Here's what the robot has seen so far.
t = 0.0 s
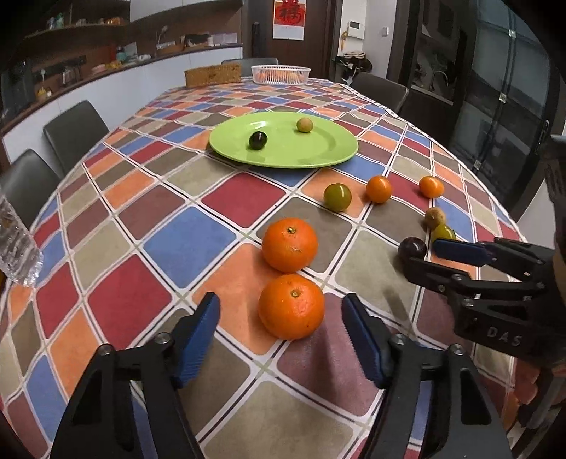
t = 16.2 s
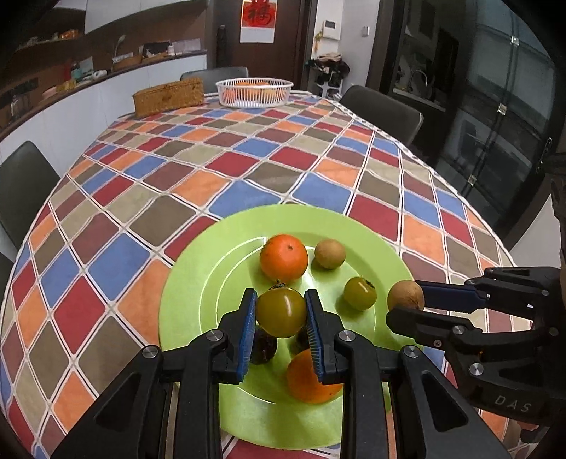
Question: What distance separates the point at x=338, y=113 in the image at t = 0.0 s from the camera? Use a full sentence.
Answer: The camera depth at the point at x=338, y=113 in the image at t = 0.0 s is 0.452 m.

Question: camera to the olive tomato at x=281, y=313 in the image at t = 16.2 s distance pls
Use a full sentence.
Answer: The range from the camera to the olive tomato at x=281, y=313 in the image at t = 16.2 s is 0.101 m.

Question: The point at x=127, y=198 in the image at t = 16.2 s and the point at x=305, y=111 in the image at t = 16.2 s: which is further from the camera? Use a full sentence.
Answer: Ranking the point at x=127, y=198 in the image at t = 16.2 s and the point at x=305, y=111 in the image at t = 16.2 s by depth, the farther comes out as the point at x=305, y=111 in the image at t = 16.2 s.

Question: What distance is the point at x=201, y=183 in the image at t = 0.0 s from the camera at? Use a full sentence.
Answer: Relative to the camera, the point at x=201, y=183 in the image at t = 0.0 s sits at a depth of 0.234 m.

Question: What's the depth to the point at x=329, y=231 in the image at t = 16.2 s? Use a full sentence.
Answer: The distance from the camera to the point at x=329, y=231 in the image at t = 16.2 s comes out to 0.217 m.

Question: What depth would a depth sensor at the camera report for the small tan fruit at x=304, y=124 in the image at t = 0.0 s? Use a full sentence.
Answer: The distance between the lens and the small tan fruit at x=304, y=124 in the image at t = 0.0 s is 0.319 m.

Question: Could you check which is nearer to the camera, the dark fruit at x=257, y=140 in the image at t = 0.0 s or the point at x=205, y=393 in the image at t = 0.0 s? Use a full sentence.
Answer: For the dark fruit at x=257, y=140 in the image at t = 0.0 s versus the point at x=205, y=393 in the image at t = 0.0 s, closer to the camera is the point at x=205, y=393 in the image at t = 0.0 s.

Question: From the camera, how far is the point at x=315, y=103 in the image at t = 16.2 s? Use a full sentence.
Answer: The range from the camera to the point at x=315, y=103 in the image at t = 16.2 s is 0.672 m.

